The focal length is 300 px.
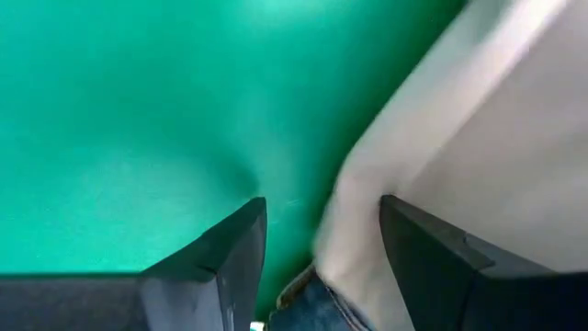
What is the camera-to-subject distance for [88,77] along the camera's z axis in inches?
3.17

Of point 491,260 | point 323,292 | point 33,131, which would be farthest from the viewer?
point 323,292

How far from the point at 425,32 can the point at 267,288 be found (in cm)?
12.9

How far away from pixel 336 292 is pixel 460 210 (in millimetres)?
60

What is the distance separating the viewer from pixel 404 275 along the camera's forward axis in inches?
3.43

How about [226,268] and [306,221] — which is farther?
[306,221]

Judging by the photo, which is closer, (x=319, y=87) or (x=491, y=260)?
(x=491, y=260)

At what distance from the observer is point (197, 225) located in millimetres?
116

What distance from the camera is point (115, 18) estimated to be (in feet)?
0.25

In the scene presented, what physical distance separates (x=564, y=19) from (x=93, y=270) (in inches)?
7.54

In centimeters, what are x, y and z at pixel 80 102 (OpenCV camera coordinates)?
(-6.0, -1.8, 8.3)

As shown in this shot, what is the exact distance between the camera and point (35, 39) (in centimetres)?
7.3

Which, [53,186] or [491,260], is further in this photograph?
[53,186]

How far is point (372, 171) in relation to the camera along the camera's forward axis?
0.361ft

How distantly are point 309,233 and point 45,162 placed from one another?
0.327 ft

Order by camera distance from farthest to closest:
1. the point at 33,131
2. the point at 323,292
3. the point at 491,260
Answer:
the point at 323,292 > the point at 33,131 > the point at 491,260

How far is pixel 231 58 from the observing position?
0.09 metres

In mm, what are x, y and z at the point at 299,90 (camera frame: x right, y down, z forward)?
(2, -25, 99)

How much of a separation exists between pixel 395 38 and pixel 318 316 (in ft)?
0.37

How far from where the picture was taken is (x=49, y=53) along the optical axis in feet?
0.25

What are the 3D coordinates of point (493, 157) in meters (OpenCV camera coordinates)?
(0.075, -0.003, 0.111)

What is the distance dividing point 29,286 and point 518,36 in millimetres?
138

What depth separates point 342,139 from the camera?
114 millimetres
